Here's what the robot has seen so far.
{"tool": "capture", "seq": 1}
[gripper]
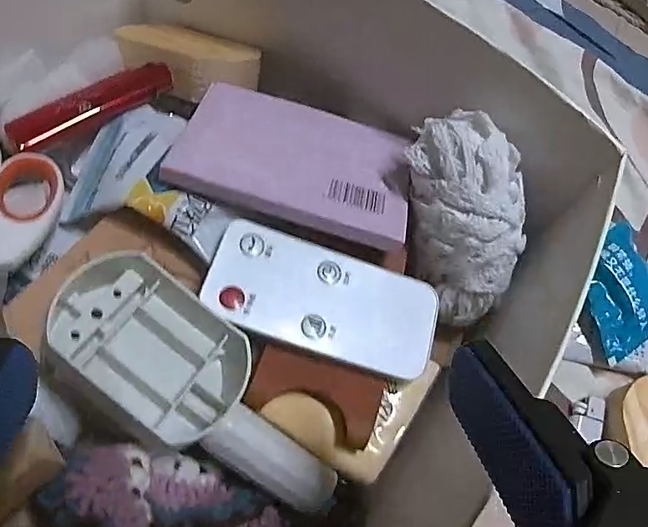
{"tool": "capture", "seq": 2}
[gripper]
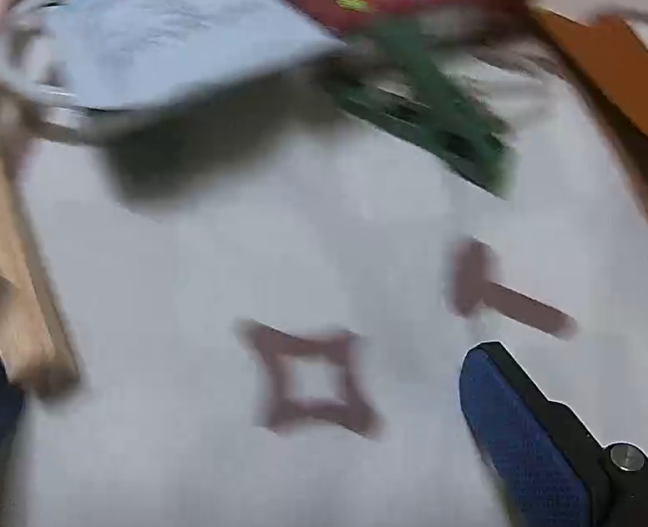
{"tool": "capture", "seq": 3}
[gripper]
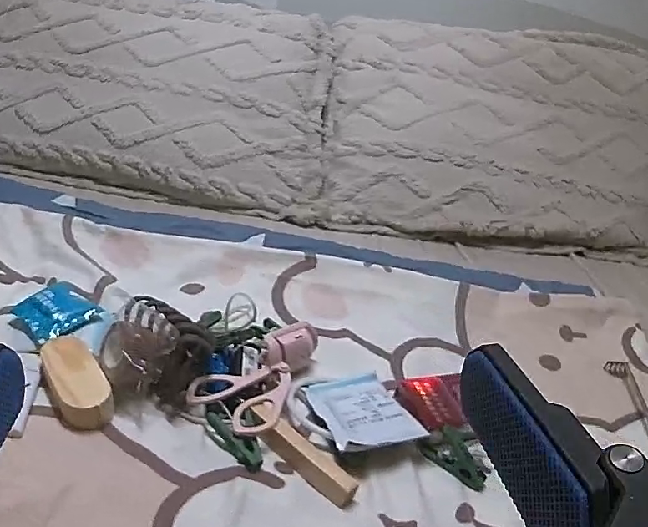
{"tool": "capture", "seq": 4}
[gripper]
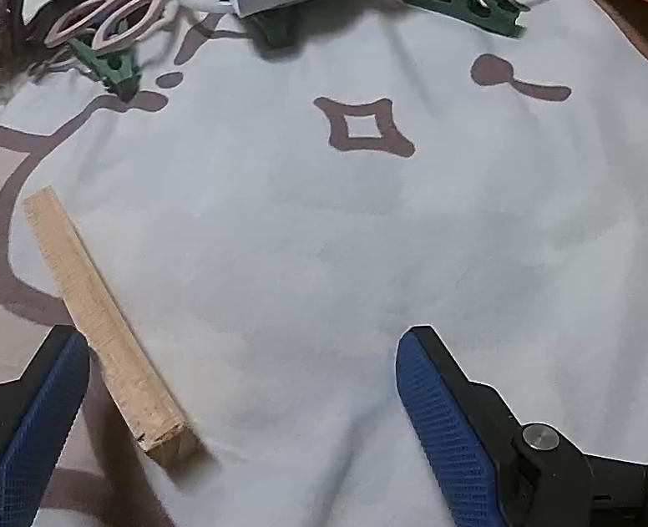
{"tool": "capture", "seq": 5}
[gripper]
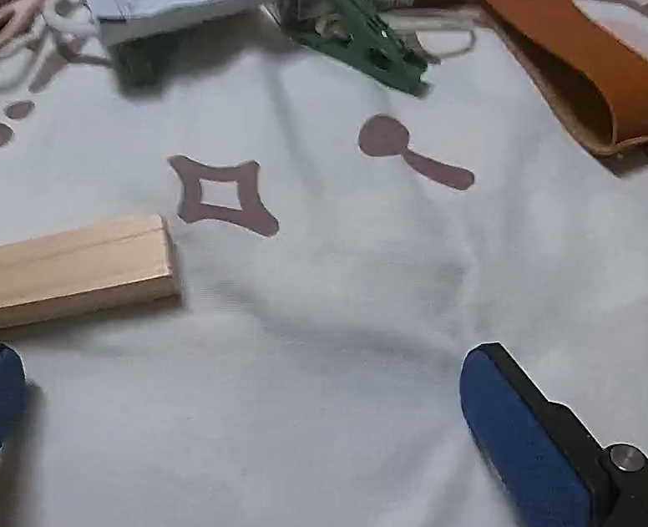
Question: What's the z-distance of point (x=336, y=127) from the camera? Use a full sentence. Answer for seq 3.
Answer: The distance between the lens and point (x=336, y=127) is 80.4 cm.

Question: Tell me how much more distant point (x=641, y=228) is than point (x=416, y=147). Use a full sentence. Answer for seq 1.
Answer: The range offset of point (x=641, y=228) beyond point (x=416, y=147) is 9.7 cm.

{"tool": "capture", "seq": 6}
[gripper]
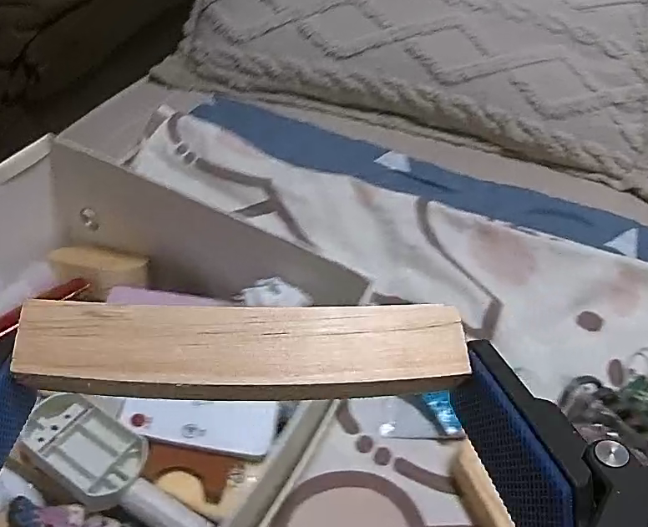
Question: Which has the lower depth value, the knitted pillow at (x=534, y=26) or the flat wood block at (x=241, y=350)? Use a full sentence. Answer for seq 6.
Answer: Between the knitted pillow at (x=534, y=26) and the flat wood block at (x=241, y=350), the one more in the foreground is the flat wood block.

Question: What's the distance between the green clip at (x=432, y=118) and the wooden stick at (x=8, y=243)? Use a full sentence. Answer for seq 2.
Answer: As the crow flies, the green clip at (x=432, y=118) to the wooden stick at (x=8, y=243) is 10.8 cm.

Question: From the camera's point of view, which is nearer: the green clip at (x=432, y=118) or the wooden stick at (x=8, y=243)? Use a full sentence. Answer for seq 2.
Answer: Comparing the green clip at (x=432, y=118) with the wooden stick at (x=8, y=243), the nearer to the camera is the wooden stick.

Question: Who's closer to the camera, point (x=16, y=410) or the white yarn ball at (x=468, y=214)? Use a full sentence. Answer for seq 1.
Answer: Out of point (x=16, y=410) and the white yarn ball at (x=468, y=214), closest to the camera is point (x=16, y=410).

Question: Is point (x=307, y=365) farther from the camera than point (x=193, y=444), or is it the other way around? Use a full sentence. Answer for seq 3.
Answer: As for point (x=307, y=365) and point (x=193, y=444), the farther away is point (x=307, y=365).

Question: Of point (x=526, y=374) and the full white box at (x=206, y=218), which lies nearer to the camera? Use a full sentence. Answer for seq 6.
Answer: Between point (x=526, y=374) and the full white box at (x=206, y=218), the one closer to the camera is the full white box at (x=206, y=218).

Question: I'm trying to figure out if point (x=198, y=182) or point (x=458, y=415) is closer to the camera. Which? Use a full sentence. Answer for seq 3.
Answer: Of the two, point (x=198, y=182) and point (x=458, y=415), the one nearest the camera is point (x=458, y=415).

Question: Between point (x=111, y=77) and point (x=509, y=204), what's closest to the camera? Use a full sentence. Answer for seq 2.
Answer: Of point (x=111, y=77) and point (x=509, y=204), the shallower in depth is point (x=111, y=77).

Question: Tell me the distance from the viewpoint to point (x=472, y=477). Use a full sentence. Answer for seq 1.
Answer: Seen from the camera, point (x=472, y=477) lies at a depth of 12.1 cm.

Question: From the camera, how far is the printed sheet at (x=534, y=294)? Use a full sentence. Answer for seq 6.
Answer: The depth of the printed sheet at (x=534, y=294) is 40.4 cm.

